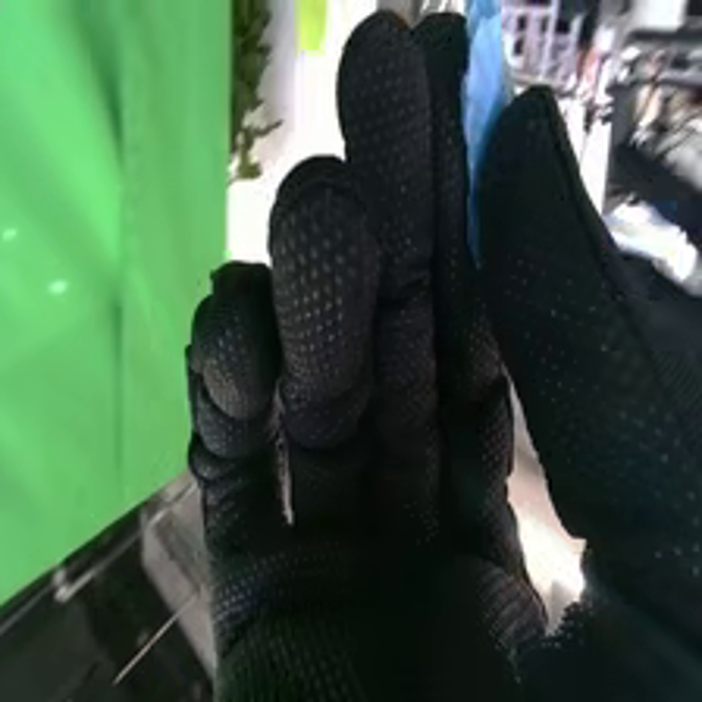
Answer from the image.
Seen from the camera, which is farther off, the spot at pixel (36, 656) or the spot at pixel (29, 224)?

spot at pixel (36, 656)

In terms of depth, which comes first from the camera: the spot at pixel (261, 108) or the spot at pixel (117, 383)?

spot at pixel (117, 383)

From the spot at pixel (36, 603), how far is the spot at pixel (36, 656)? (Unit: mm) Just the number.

242

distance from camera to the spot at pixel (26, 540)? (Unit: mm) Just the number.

1021

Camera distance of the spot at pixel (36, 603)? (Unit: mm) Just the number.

1970

